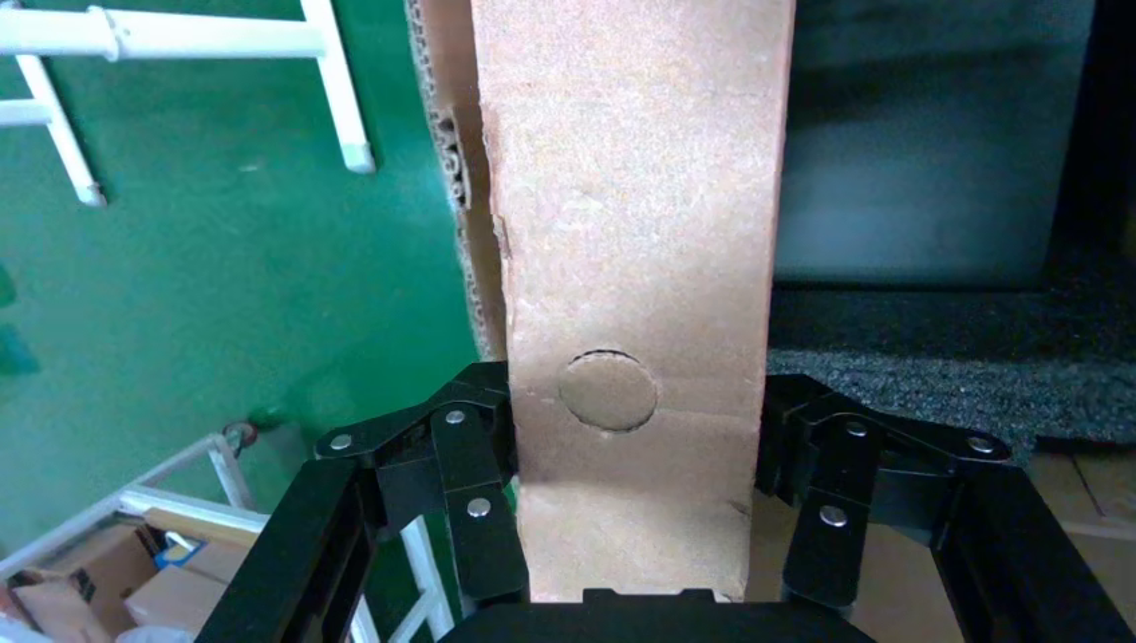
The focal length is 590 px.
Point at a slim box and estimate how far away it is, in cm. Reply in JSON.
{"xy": [631, 201], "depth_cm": 11.4}
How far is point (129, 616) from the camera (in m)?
1.182
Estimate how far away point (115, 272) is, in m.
1.456
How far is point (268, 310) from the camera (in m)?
1.324
